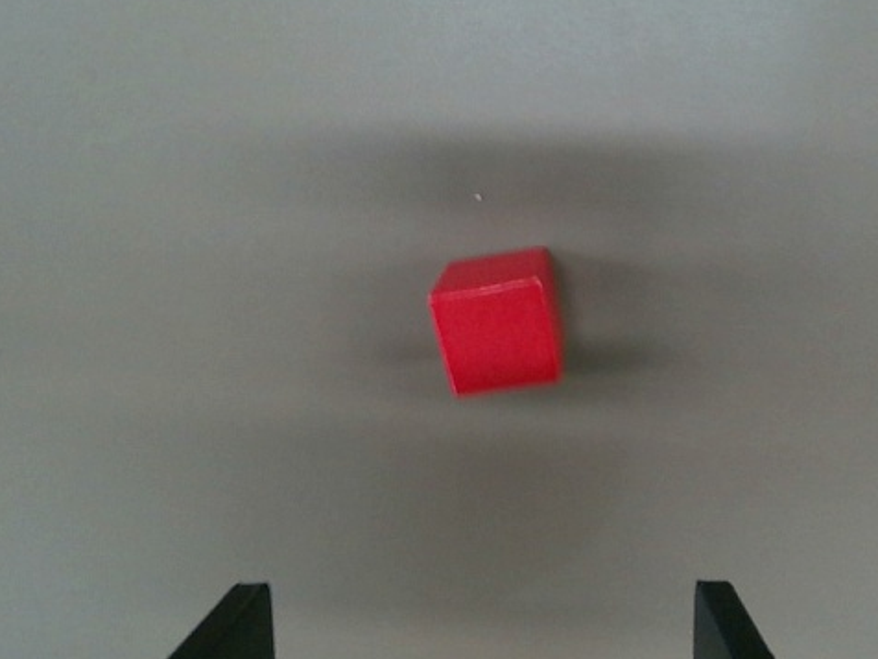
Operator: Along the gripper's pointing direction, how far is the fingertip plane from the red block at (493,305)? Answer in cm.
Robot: 13.9 cm
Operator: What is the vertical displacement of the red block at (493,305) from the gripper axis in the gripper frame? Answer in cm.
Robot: 5.9 cm up
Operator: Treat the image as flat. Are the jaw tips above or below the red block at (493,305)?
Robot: below
